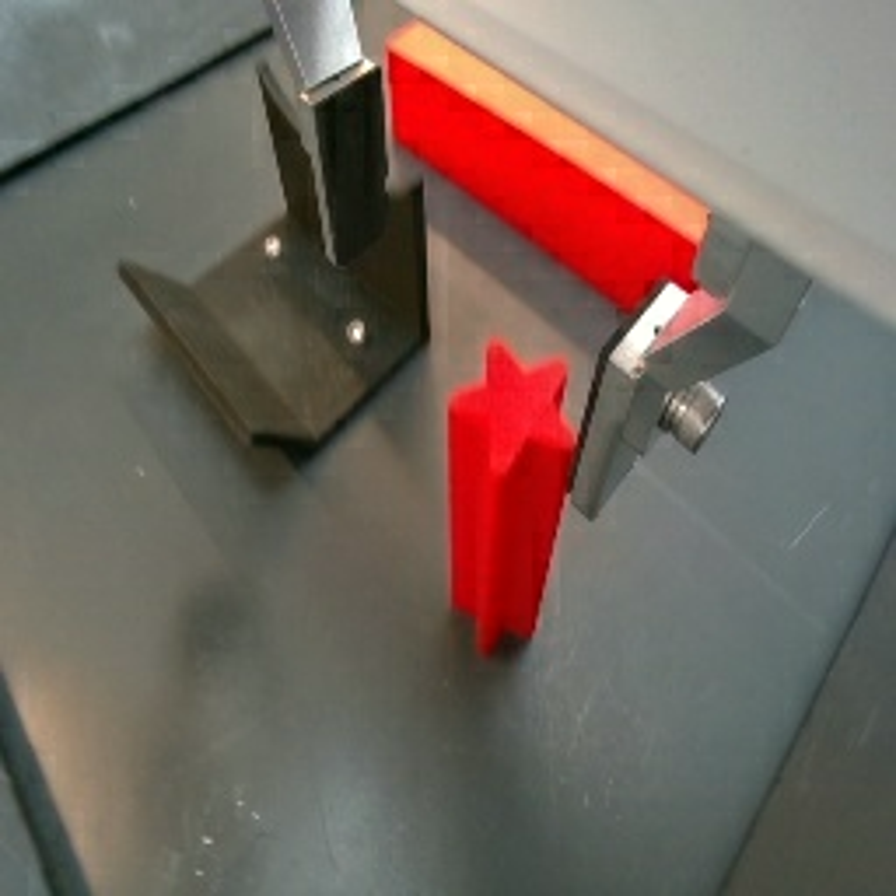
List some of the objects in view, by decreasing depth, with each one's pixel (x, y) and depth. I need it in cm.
black metal bracket: [285, 341], 28.8 cm
red rectangular block: [624, 229], 27.5 cm
red star-shaped prism: [509, 439], 14.1 cm

